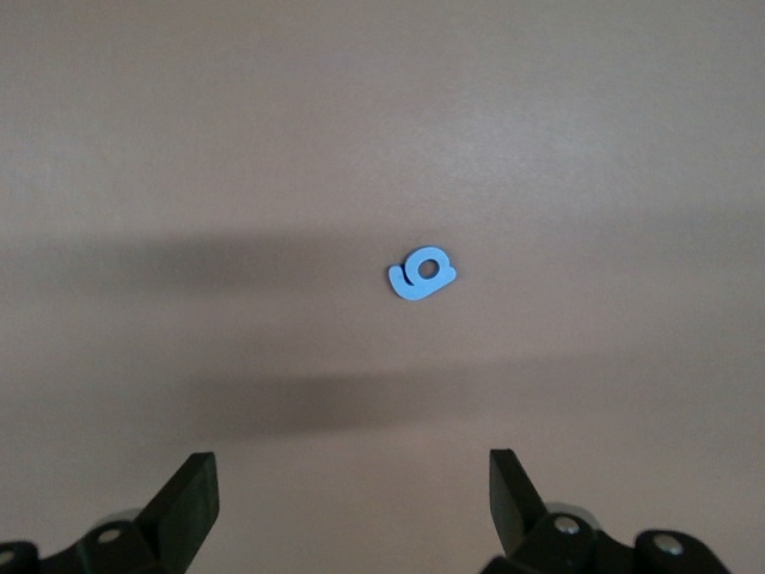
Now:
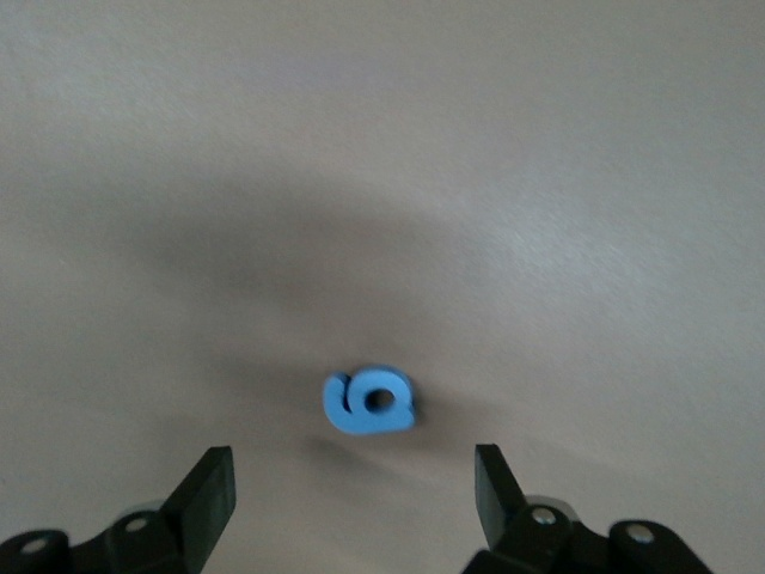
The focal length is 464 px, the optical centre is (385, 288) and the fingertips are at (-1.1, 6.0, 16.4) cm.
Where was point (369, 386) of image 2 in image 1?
[418, 261]
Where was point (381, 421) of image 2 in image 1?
[434, 281]
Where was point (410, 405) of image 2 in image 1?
[450, 263]
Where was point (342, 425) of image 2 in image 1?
[409, 295]
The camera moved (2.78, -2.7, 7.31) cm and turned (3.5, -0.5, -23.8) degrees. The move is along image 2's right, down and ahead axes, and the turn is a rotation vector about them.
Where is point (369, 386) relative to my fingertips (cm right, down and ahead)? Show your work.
In image 1: (418, 261)
Lens distortion: small
Without the rotation = (418, 261) rotated by (-3.5, 0.5, 23.8) degrees = (424, 305)
Disparity in y = 305 - 386 = -81 px
Pixels from centre = 305 - 288 = 17 px
Depth = (focal length · move down - pixels from centre · move ahead) / disparity = (464 · (-2.7) - 17 · 7.31) / (-81) = (-1252.8 - 124.27) / (-81) = -1377.07 / (-81) = 17.0 cm
Right of the camera = (x - centre x) · depth / focal length = (369 - 385) · 17.0 / 464 = -0.6 cm
Down from the camera = (y - centre y) · depth / focal length = (386 - 288) · 17.0 / 464 = 3.6 cm
From the fingertips = (right, down, depth) - fingertips = (-0.6, 3.6, 17.0) - (-1.1, 6.0, 16.4) = (0.5, -2.4, 0.6) cm
Between the fingers? no
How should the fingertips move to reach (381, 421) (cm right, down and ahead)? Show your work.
In image 1: (434, 281)
Lens distortion: small
Without the rotation = (434, 281) rotated by (-3.5, 0.5, 23.8) degrees = (431, 330)
Disparity in y = 330 - 421 = -91 px
Pixels from centre = 330 - 288 = 42 px
Depth = (focal length · move down - pixels from centre · move ahead) / disparity = (464 · (-2.7) - 42 · 7.31) / (-91) = (-1252.8 - 307.02) / (-91) = -1559.82 / (-91) = 17.1 cm
Right of the camera = (x - centre x) · depth / focal length = (381 - 385) · 17.1 / 464 = -0.1 cm
Down from the camera = (y - centre y) · depth / focal length = (421 - 288) · 17.1 / 464 = 4.9 cm
From the fingertips = (right, down, depth) - fingertips = (-0.1, 4.9, 17.1) - (-1.1, 6.0, 16.4) = (1.0, -1.1, 0.7) cm
Between the fingers? maybe
